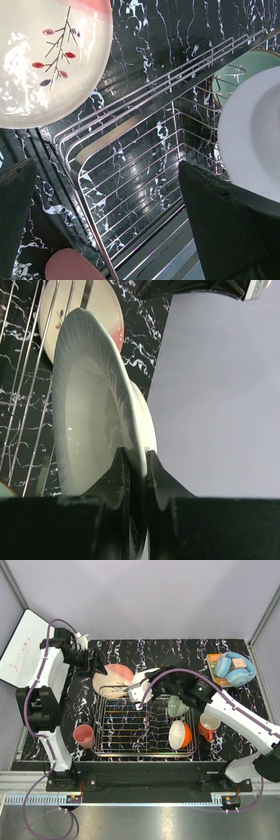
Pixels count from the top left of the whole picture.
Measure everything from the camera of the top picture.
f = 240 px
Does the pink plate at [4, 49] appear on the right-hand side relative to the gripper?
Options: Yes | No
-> No
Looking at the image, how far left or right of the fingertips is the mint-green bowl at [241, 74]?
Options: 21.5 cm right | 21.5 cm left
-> 21.5 cm right
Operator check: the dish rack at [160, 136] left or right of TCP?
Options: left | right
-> right
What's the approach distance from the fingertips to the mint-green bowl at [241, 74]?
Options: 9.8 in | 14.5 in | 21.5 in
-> 9.8 in
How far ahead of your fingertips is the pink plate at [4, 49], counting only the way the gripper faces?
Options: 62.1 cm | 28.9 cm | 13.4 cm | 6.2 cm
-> 13.4 cm
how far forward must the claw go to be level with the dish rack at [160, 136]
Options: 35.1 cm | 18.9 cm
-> 18.9 cm
